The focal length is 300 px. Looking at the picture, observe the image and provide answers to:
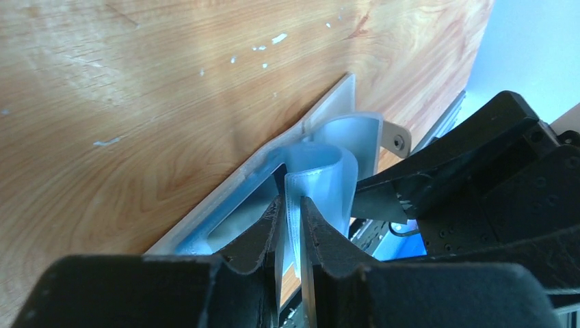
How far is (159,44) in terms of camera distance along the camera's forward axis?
3.43 inches

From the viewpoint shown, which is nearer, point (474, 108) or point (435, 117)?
point (435, 117)

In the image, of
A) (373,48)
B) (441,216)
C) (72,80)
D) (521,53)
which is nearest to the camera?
(72,80)

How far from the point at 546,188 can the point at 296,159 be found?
116mm

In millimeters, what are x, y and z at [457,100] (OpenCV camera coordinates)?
(329, -136, 596)

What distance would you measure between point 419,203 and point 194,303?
173mm

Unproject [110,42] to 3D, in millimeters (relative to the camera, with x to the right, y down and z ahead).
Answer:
(-49, -33, 77)

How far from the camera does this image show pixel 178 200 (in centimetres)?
11.6

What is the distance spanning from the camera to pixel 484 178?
0.159 meters

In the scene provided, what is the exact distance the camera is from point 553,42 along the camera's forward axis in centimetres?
52.8

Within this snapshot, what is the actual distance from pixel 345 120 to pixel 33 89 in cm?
13.3

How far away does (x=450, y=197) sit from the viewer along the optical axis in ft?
0.580

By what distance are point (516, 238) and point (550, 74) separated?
0.598 m

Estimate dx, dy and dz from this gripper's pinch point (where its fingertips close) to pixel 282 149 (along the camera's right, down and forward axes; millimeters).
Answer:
(-5, -27, 5)

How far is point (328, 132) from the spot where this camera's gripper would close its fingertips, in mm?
47

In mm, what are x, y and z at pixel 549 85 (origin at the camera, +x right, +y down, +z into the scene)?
(491, -158, 564)

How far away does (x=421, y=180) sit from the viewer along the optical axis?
0.534 ft

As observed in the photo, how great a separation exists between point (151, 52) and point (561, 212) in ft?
0.561

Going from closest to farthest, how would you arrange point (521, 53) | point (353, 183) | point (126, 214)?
point (126, 214) → point (353, 183) → point (521, 53)

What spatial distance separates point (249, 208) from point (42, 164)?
3.32 inches

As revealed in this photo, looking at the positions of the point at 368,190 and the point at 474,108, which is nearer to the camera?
the point at 368,190

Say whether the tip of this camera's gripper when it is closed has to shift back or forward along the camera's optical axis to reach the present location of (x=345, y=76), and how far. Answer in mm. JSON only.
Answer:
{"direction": "forward", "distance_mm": 35}

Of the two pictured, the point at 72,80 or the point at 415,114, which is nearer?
the point at 72,80

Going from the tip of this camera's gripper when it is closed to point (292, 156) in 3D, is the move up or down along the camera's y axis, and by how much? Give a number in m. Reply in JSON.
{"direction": "up", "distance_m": 0.023}

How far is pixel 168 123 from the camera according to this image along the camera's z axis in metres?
0.099

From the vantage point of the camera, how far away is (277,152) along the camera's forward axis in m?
0.153

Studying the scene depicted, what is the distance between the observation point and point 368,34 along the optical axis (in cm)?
19.0
